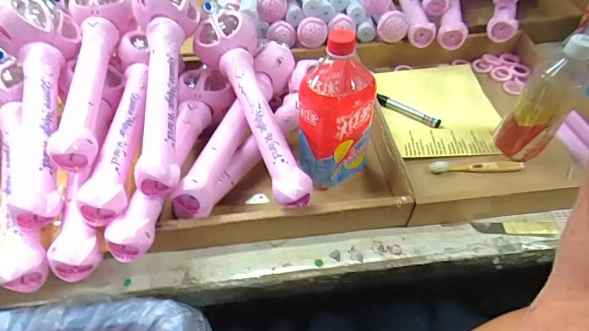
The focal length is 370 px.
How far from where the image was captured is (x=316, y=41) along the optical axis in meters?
0.700

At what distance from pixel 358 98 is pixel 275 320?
348 mm

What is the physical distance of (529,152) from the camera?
55.5 centimetres

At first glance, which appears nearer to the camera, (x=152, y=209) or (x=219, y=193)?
(x=152, y=209)

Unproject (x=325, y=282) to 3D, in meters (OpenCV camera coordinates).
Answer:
(0.040, 0.148, 0.472)

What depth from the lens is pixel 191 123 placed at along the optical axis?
0.546m

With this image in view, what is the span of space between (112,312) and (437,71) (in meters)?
0.672

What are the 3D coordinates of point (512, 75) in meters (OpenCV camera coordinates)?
(0.419, -0.172, 0.714)

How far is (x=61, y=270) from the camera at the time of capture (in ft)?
1.307

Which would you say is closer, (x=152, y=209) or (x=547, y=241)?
(x=152, y=209)

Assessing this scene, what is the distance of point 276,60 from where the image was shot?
619 millimetres

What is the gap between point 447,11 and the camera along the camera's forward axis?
2.401 ft

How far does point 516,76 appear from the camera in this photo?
71.3cm

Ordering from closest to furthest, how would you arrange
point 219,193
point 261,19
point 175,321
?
1. point 175,321
2. point 219,193
3. point 261,19

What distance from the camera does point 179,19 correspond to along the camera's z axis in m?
0.536

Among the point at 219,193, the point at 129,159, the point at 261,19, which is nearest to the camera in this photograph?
the point at 129,159

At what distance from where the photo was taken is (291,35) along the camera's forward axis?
27.77 inches

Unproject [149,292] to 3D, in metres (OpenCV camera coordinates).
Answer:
(-0.177, 0.155, 0.455)

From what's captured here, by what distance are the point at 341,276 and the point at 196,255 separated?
189 mm

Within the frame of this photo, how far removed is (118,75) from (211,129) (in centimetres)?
16.4

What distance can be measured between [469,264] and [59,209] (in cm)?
50.0

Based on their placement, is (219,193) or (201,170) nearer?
(201,170)

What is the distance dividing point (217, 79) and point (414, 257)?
1.321 ft
